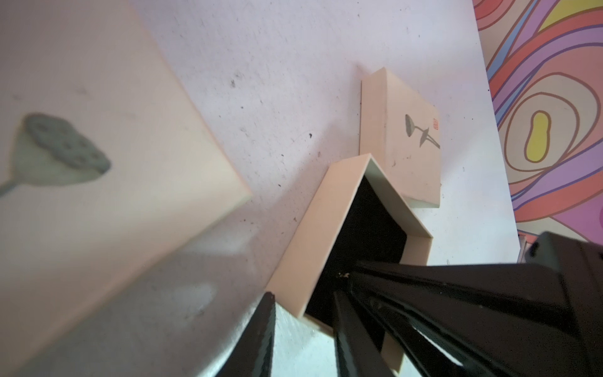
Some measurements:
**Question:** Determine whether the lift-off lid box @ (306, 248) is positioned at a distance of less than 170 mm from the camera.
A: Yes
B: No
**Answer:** A

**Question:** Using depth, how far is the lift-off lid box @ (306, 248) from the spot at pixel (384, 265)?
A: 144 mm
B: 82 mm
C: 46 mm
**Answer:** C

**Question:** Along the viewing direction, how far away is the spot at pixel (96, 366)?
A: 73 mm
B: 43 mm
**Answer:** A

